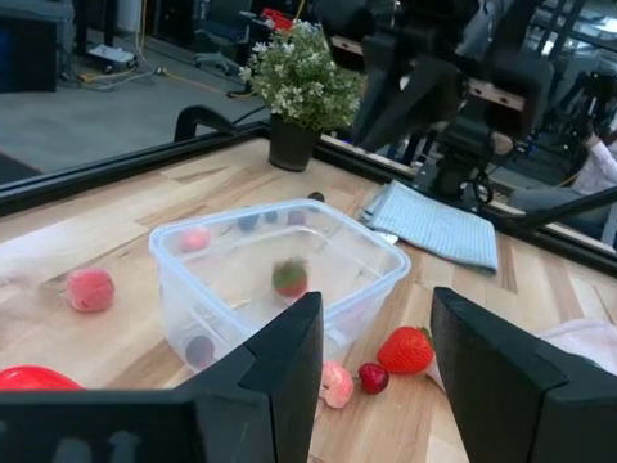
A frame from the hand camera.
Measured from the camera, the point at x=1, y=108 is 8.9 feet away.
Measured from the camera, the point at x=127, y=210 is 1.5 feet away.
Of the two, the point at x=67, y=156 and the point at x=405, y=441, the one nearest the camera is the point at x=405, y=441.
Between the point at x=328, y=232 and the point at x=41, y=138, the greater distance from the camera belongs to the point at x=41, y=138.
By my estimate, the point at x=64, y=82 is 11.2 feet from the camera.
